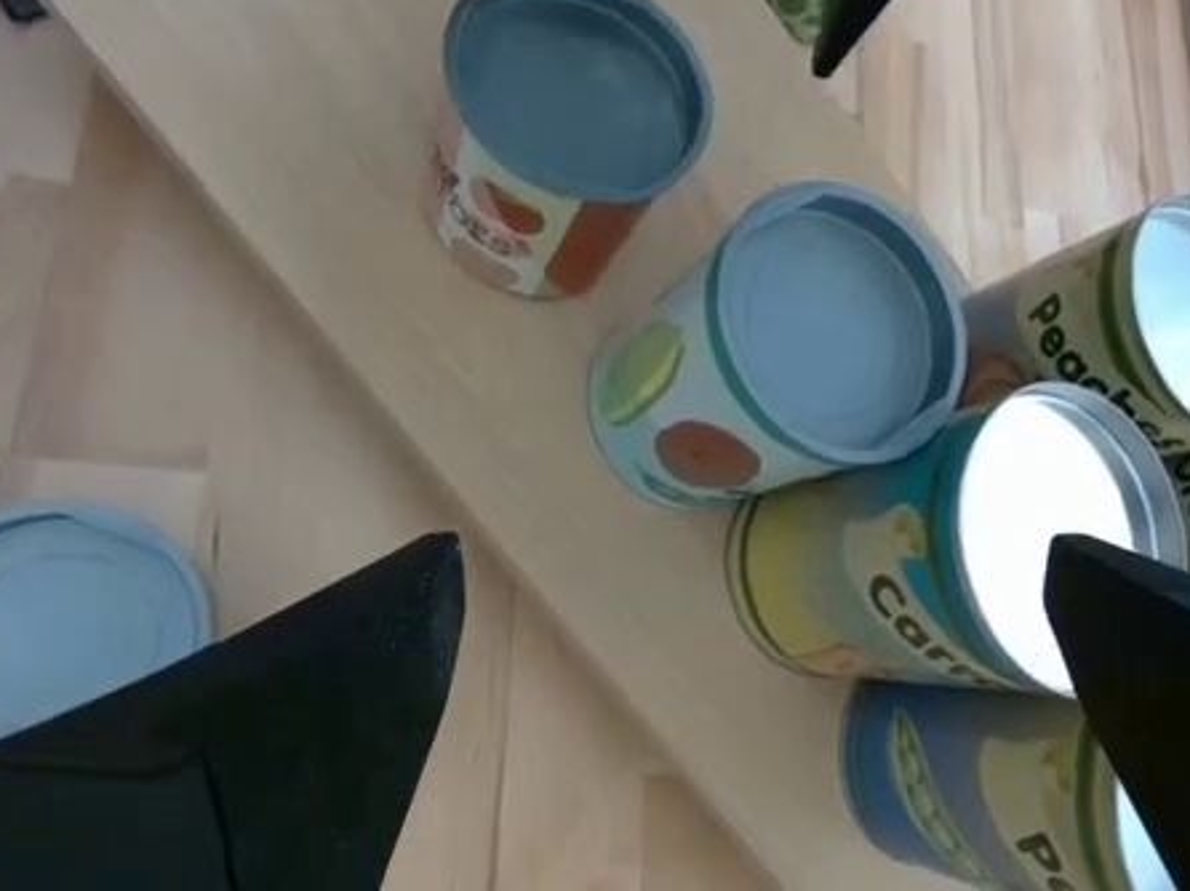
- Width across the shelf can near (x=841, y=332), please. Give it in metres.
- Approx. 0.058 m.
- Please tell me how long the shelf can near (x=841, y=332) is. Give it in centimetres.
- Approx. 10.2 cm.
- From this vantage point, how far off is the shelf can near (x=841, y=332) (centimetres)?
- Approx. 19.9 cm.
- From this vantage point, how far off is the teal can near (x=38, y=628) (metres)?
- Approx. 0.198 m.
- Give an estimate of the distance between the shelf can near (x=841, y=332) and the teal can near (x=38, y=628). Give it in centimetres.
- Approx. 19.9 cm.
